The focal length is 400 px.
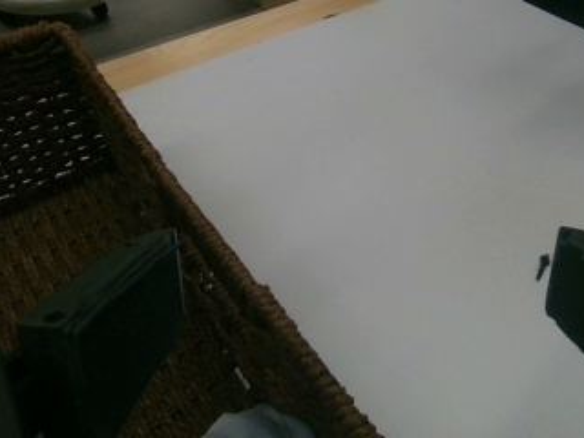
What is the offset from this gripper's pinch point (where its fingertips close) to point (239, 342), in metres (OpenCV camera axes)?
(-0.045, 0.057, 0.097)

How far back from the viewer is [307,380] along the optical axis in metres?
0.14

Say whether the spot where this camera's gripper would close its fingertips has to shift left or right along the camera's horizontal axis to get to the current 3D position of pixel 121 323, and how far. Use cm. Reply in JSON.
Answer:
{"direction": "left", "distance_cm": 4.7}

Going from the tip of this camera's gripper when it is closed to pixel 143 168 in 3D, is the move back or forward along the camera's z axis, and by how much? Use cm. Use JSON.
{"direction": "forward", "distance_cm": 10.6}

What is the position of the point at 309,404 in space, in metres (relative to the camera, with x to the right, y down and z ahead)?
(0.007, 0.071, 0.150)

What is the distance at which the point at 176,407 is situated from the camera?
23.4 centimetres

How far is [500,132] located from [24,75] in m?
0.40

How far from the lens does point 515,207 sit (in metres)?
0.33

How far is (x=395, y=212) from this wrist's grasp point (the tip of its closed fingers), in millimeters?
222

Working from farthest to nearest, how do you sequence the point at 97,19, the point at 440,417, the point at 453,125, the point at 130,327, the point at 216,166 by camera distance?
the point at 97,19
the point at 453,125
the point at 216,166
the point at 440,417
the point at 130,327

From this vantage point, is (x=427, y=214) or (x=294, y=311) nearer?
(x=294, y=311)

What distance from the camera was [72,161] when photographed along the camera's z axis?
1.078 ft

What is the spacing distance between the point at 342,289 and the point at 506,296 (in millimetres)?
121

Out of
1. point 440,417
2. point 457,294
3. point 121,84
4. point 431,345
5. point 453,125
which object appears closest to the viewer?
point 440,417

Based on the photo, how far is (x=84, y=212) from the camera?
0.32m

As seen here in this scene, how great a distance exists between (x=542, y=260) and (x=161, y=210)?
0.28 m

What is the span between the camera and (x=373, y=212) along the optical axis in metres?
0.32

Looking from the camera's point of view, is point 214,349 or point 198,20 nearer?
point 214,349

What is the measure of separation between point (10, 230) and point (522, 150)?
1.451ft

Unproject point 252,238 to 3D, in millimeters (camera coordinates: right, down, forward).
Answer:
(-29, 15, 309)

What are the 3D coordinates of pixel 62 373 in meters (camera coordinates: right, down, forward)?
(-0.032, 0.022, 0.059)

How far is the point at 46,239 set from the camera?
301mm

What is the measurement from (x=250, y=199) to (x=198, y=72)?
0.20 m

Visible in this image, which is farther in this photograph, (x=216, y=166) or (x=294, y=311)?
(x=216, y=166)

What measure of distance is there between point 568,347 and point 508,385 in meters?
0.06

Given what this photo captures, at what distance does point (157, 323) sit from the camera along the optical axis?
0.269 feet

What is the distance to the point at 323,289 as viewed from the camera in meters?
0.28
